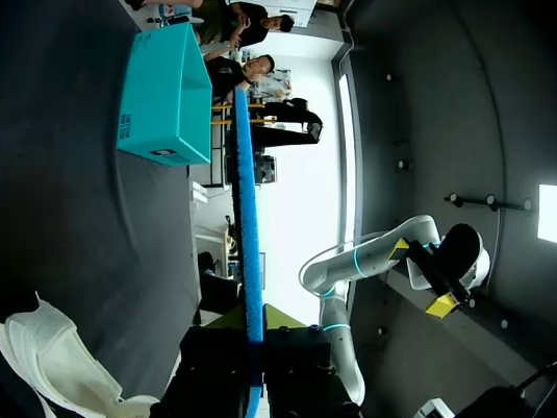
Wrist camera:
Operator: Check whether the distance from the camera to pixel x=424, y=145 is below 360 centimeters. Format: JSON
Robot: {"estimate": true}
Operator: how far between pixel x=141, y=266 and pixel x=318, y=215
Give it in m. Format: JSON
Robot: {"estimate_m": 3.097}
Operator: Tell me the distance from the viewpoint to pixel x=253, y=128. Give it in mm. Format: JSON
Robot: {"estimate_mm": 2360}
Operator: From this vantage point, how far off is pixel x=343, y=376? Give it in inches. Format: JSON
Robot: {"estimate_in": 16.8}
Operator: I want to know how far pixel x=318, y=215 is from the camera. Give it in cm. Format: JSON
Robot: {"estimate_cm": 338.9}
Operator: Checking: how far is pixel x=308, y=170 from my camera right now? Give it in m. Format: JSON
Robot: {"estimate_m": 3.316}
